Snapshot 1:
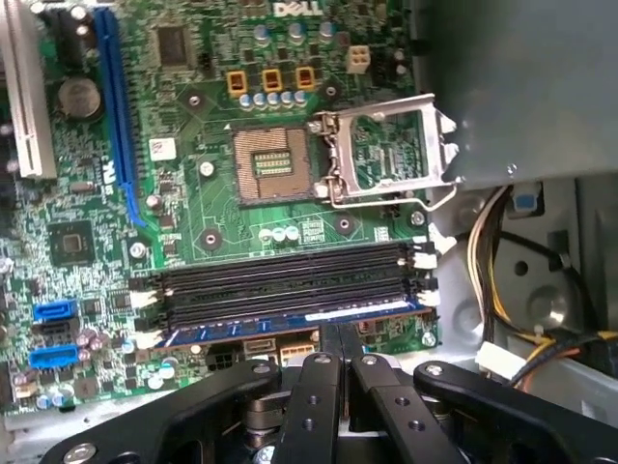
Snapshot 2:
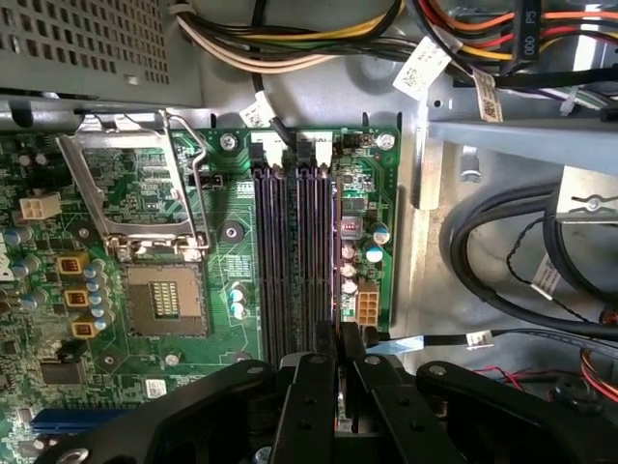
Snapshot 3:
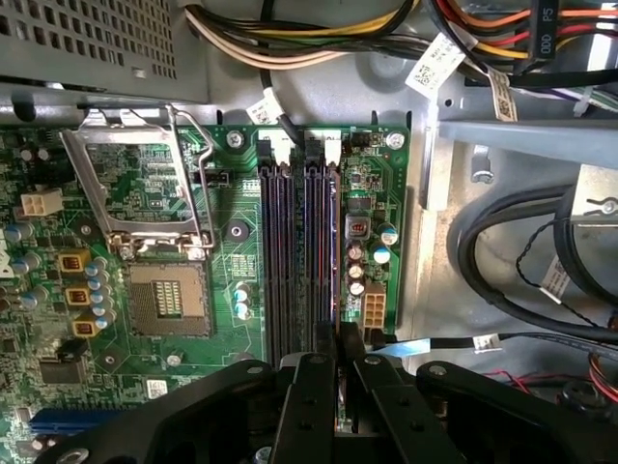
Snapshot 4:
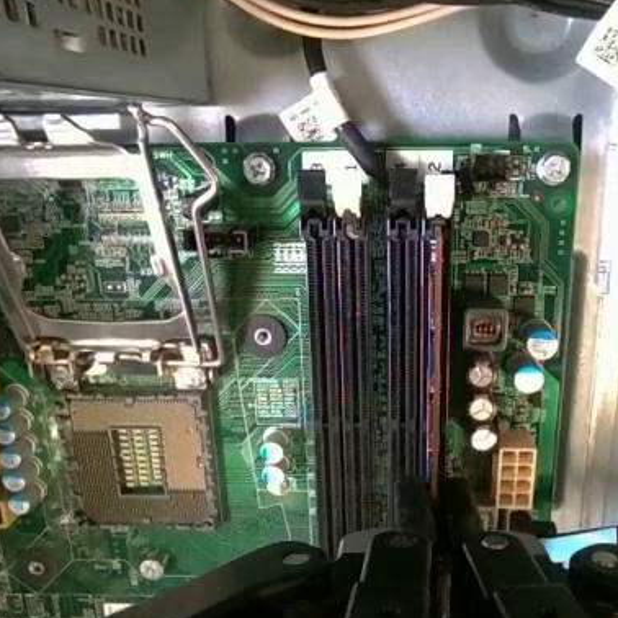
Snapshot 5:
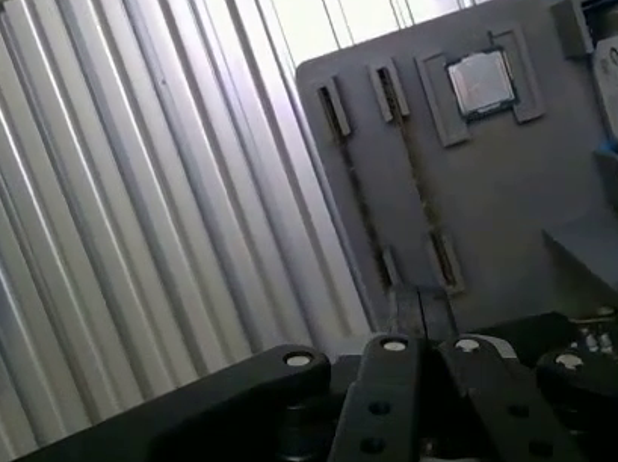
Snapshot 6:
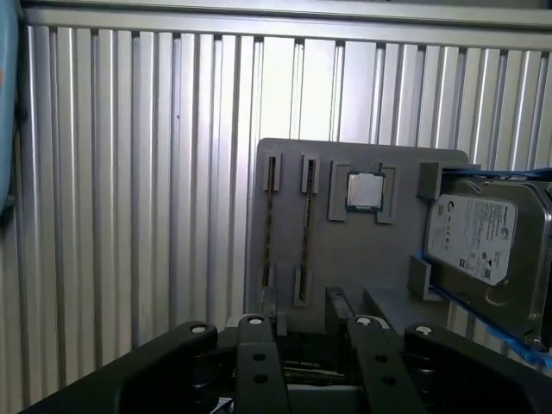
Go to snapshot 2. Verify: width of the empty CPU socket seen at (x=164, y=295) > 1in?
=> Yes.
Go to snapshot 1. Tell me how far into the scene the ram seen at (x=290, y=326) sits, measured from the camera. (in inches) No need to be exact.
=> It's roughly 8in from the lens.
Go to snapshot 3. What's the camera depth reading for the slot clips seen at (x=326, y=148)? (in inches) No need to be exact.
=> That's 6in.
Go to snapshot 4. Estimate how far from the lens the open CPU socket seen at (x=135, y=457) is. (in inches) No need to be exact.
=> Somewhere near 7in.
